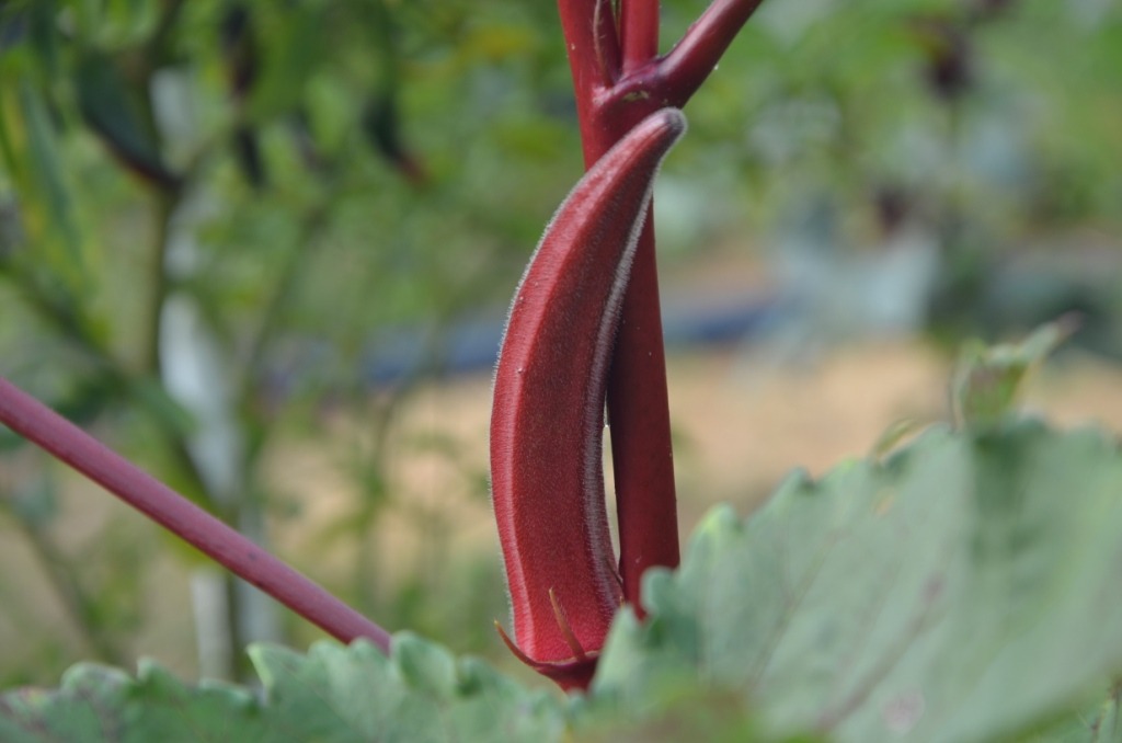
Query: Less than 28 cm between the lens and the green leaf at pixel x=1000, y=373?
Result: no
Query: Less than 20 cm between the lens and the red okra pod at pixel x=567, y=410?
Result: no
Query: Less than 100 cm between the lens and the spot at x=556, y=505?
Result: yes
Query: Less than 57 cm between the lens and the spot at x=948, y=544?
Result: yes
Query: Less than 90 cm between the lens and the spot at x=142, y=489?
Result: yes
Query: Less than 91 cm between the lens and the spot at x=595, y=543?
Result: yes
